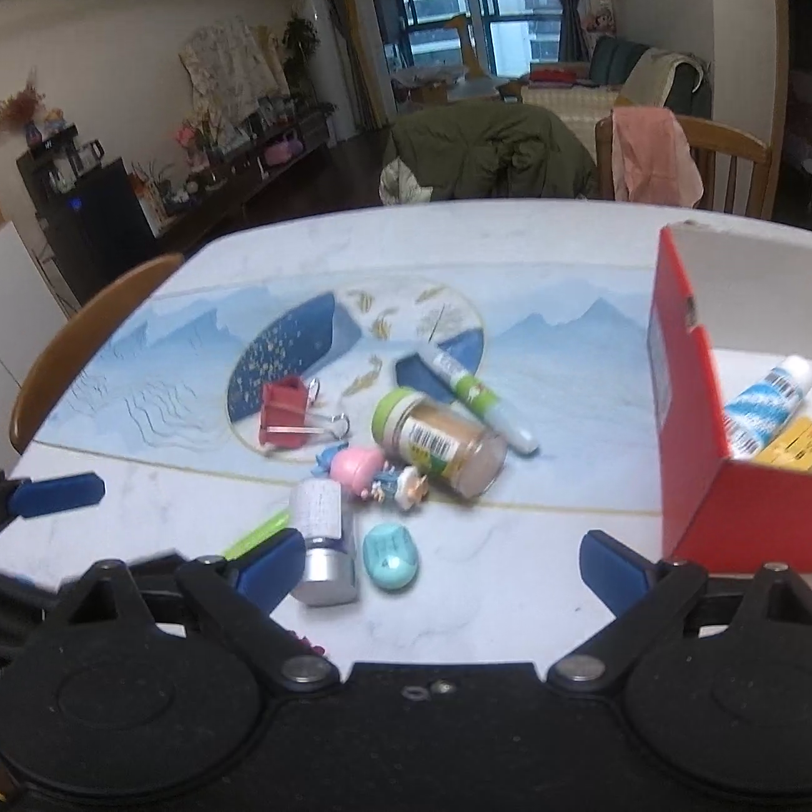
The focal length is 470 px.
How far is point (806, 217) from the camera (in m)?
2.012
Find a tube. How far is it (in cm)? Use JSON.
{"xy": [764, 406], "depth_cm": 26.7}
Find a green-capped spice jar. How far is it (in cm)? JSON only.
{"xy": [440, 442], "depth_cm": 27.2}
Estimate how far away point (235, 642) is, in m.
0.061
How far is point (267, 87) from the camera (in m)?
2.961
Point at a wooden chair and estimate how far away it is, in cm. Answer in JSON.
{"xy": [74, 356], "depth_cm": 55.2}
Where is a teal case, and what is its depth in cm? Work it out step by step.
Location: (391, 556)
Edges: (379, 524), (401, 591)
Apparent size = √((401 − 379)² + (591 − 524)²) = 71 px
Real size ≈ 4.1 cm
Depth = focal length × real size / apparent size = 470 × 4.1 / 71 = 27.1 cm
